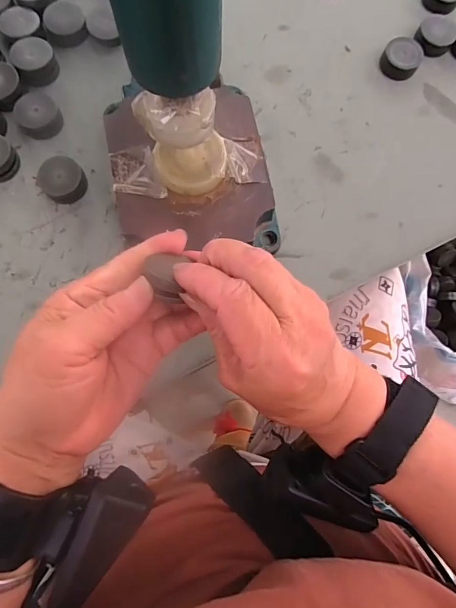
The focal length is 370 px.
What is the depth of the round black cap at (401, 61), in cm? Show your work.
Endpoints: (380, 58), (423, 58)
True span ≈ 3.7 cm
Apparent span = 423 - 380 = 43 px
Depth = focal length × true span / apparent span = 370 × 3.7 / 43 = 31.8 cm
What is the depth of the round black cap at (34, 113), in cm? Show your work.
Endpoints: (13, 116), (62, 116)
True span ≈ 3.9 cm
Apparent span = 62 - 13 = 49 px
Depth = focal length × true span / apparent span = 370 × 3.9 / 49 = 29.4 cm
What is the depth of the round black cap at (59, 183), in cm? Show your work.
Endpoints: (36, 181), (87, 181)
True span ≈ 4.0 cm
Apparent span = 87 - 36 = 51 px
Depth = focal length × true span / apparent span = 370 × 4.0 / 51 = 29.0 cm
